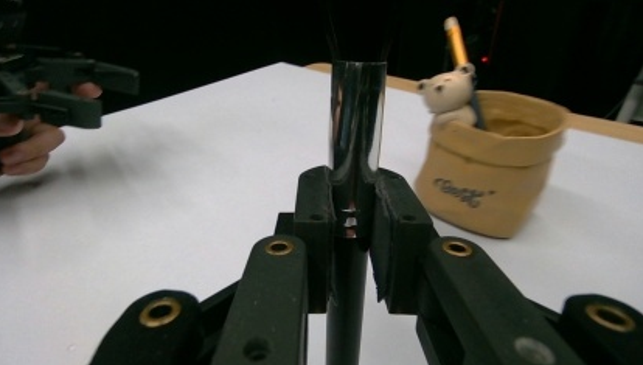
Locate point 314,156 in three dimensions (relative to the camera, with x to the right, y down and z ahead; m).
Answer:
(-0.007, -0.027, 0.344)

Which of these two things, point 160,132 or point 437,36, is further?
point 437,36

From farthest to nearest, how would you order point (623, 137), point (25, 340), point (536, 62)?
point (536, 62) → point (623, 137) → point (25, 340)

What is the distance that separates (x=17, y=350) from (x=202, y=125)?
0.985 ft

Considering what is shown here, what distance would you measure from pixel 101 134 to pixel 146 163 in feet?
0.410

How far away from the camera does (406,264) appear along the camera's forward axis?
7.5 centimetres

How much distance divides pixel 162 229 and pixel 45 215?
0.121m

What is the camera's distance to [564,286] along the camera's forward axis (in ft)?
0.627

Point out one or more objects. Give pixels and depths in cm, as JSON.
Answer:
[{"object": "pencil", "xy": [458, 47], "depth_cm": 24.0}]

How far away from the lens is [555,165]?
29.5cm

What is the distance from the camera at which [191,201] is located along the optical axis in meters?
0.294

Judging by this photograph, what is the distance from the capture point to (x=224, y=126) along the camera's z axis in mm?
424

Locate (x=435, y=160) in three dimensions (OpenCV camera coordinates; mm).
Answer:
(76, -14, 225)

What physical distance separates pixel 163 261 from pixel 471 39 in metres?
2.016

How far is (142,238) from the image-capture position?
0.844 ft

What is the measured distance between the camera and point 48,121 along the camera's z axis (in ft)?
0.826

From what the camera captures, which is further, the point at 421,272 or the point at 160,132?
the point at 160,132

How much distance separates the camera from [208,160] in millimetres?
353
